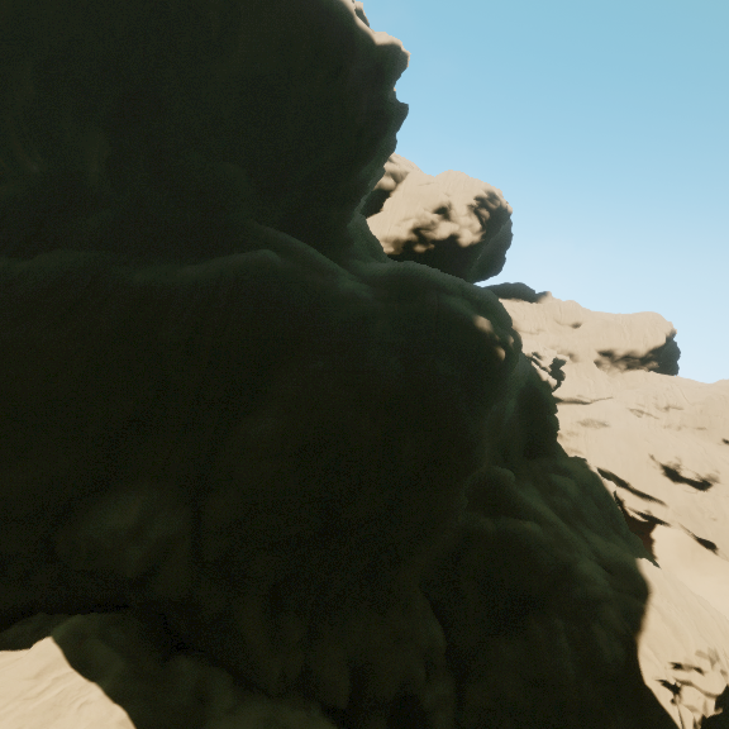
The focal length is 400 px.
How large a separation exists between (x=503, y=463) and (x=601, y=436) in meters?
36.9

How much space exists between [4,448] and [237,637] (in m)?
12.9

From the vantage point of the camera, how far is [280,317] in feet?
75.7

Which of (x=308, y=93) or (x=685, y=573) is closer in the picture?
(x=308, y=93)

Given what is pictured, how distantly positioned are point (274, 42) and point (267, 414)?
2441 centimetres

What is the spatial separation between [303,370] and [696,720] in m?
25.0

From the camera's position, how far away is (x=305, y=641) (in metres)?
19.8

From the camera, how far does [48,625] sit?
14.7 meters

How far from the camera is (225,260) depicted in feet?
78.7

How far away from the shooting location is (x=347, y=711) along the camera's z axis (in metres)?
19.9

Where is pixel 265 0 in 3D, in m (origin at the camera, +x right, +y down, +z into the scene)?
(-6.22, -22.89, 25.04)

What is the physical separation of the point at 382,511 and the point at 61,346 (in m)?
17.6

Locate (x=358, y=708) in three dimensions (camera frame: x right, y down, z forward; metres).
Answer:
(-0.25, 16.67, 20.07)

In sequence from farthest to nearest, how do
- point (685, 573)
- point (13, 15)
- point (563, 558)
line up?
point (685, 573)
point (563, 558)
point (13, 15)

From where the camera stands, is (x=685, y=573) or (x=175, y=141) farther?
(x=685, y=573)

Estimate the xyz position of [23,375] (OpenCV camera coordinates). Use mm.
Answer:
(-15596, 471, 18827)

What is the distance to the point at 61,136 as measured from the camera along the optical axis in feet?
73.4

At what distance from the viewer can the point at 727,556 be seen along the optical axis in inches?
1805

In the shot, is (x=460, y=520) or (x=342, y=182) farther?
(x=342, y=182)

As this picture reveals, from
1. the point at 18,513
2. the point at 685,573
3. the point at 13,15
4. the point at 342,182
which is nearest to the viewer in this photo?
the point at 18,513

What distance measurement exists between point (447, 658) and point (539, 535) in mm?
9107

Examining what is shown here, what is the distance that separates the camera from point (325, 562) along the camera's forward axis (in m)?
20.4

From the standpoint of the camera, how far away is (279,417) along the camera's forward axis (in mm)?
20767
